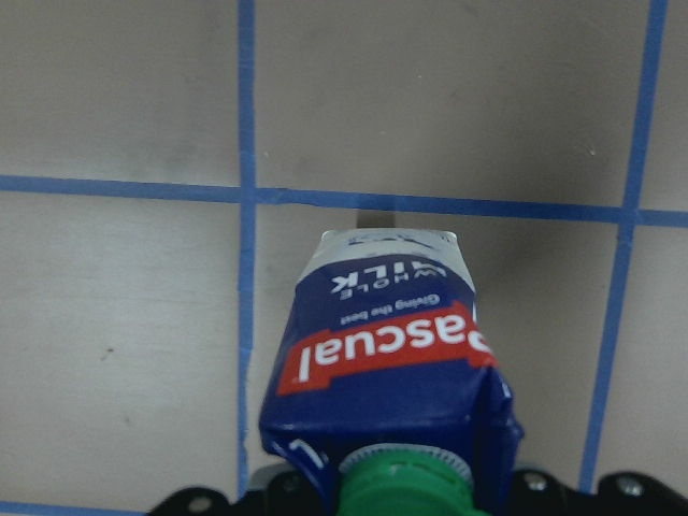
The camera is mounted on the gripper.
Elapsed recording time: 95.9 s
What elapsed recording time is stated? 95.9 s
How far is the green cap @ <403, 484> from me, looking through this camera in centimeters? 10.3 centimetres.
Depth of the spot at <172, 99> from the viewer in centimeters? 30.2 centimetres.
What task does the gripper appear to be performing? The gripper appears to be holding or grasping a milk container above the surface.
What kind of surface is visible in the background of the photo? The background is a greyish, tile-like surface divided by a grid of blue lines.
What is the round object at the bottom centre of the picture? A green cap
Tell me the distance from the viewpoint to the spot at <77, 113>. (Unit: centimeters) 30.5 centimetres.
